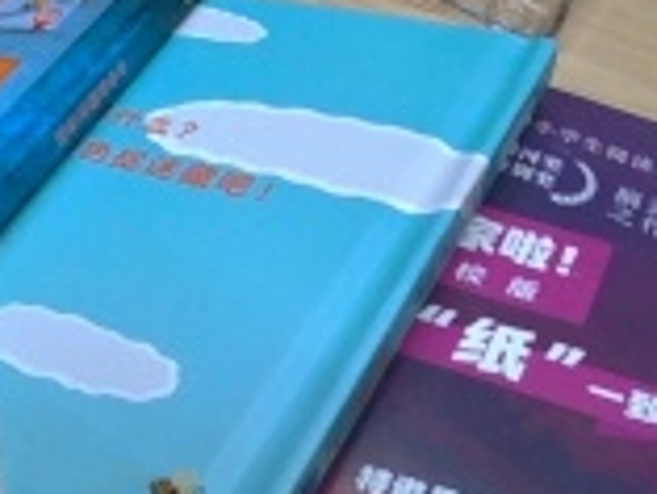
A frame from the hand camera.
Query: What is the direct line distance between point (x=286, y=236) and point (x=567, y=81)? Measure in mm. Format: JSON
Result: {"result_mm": 167}
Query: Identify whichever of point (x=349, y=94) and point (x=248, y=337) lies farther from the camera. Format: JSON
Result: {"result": "point (x=349, y=94)"}
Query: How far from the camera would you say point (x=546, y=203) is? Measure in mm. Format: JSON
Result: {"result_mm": 186}
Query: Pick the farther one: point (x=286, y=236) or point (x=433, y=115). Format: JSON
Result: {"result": "point (x=433, y=115)"}
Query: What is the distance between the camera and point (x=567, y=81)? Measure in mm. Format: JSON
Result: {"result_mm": 294}
